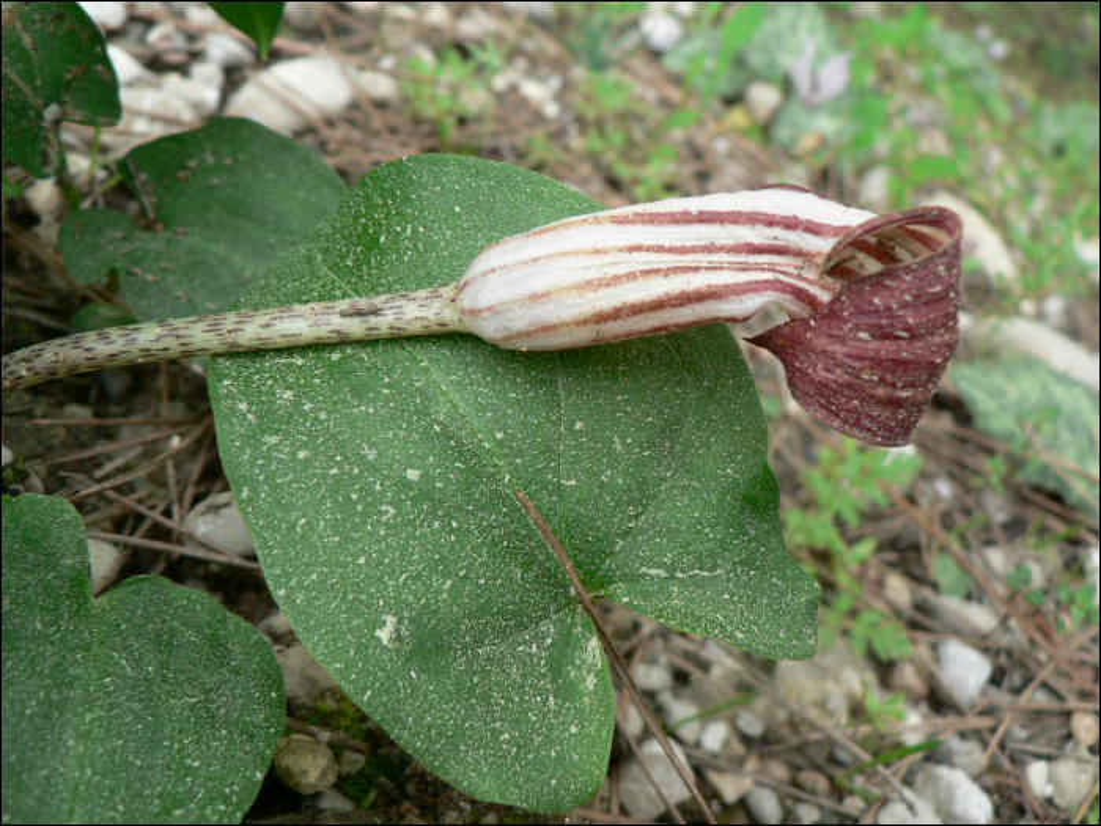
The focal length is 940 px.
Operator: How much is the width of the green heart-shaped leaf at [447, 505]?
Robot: 6.9 centimeters
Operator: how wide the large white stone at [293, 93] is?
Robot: 1.6 centimeters
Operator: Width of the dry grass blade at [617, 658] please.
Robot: 0.1 centimeters
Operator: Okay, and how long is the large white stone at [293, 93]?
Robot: 2.9 centimeters
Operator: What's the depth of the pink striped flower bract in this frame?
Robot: 11.8 centimeters
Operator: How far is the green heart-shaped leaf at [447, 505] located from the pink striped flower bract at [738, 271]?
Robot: 4.7 centimeters
